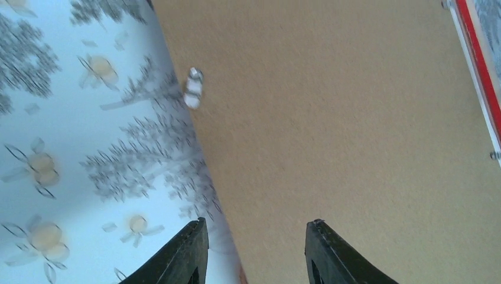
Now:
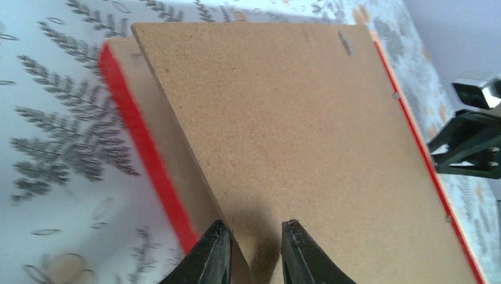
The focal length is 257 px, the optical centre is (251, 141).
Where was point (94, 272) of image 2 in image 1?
[116, 72]
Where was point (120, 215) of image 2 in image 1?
[133, 44]
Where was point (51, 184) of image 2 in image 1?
[91, 18]
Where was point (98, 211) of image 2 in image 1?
[119, 39]
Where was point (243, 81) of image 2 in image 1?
out of view
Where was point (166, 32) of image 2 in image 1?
out of view
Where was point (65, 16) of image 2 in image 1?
out of view
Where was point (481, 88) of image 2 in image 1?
out of view
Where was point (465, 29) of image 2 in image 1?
out of view
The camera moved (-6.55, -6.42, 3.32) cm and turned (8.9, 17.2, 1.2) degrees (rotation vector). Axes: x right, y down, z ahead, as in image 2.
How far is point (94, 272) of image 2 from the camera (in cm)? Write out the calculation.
Same point in image 1: (116, 72)
Lens distortion: small
Without the rotation = (116, 72) rotated by (-8.9, -17.2, -1.2) degrees = (1, 107)
Disparity in y = 107 - 272 = -165 px
Pixels from centre = 107 - 141 = -34 px
Depth = (focal length * move down - pixels from centre * move ahead) / disparity = (257 * (-6.42) - (-34) * 3.32) / (-165) = (-1649.94 - (-112.88)) / (-165) = -1537.06 / (-165) = 9.3 cm
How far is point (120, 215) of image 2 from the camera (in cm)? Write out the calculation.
Same point in image 1: (133, 44)
Lens distortion: small
Without the rotation = (133, 44) rotated by (-8.9, -17.2, -1.2) degrees = (28, 76)
Disparity in y = 76 - 215 = -139 px
Pixels from centre = 76 - 141 = -65 px
Depth = (focal length * move down - pixels from centre * move ahead) / disparity = (257 * (-6.42) - (-65) * 3.32) / (-139) = (-1649.94 - (-215.8)) / (-139) = -1434.14 / (-139) = 10.3 cm
